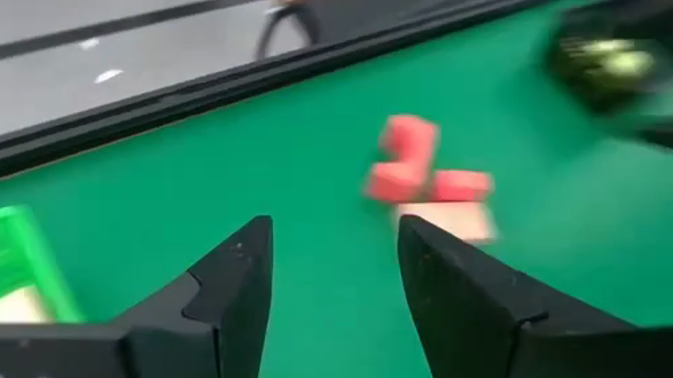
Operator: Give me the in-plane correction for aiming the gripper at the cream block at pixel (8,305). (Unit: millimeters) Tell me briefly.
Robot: Roughly 157 millimeters left and 87 millimeters down.
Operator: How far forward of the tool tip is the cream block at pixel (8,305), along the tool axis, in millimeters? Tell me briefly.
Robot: Estimated 86 millimeters.
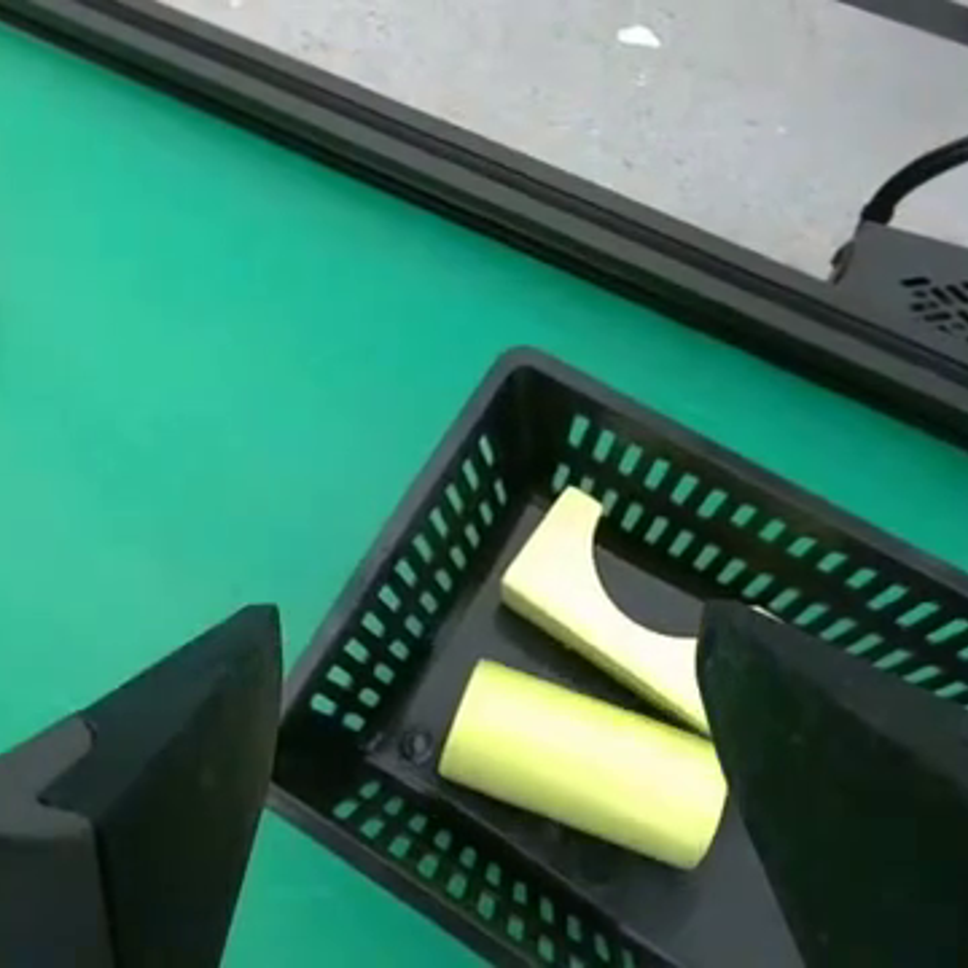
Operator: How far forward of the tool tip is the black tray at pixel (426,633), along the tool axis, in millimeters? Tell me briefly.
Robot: Estimated 101 millimeters.
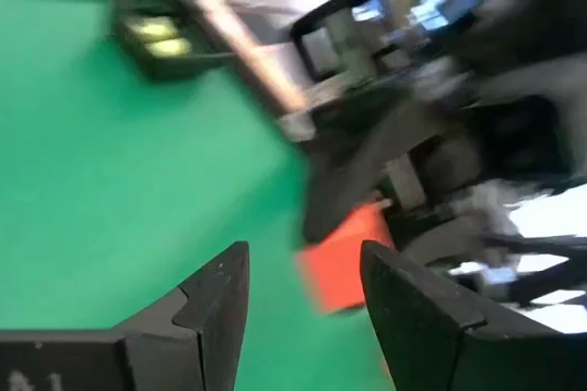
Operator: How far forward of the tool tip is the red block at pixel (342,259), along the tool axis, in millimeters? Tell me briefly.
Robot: Estimated 24 millimeters.
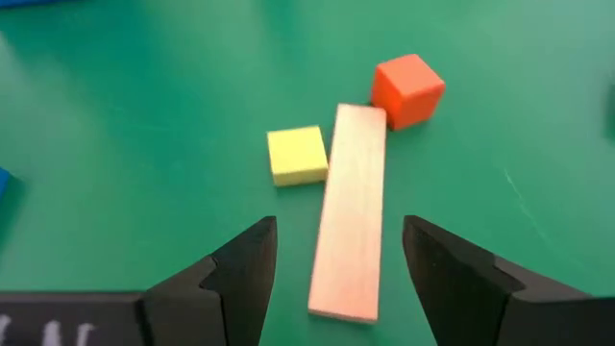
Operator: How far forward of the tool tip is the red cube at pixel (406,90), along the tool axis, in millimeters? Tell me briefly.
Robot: Estimated 81 millimeters.
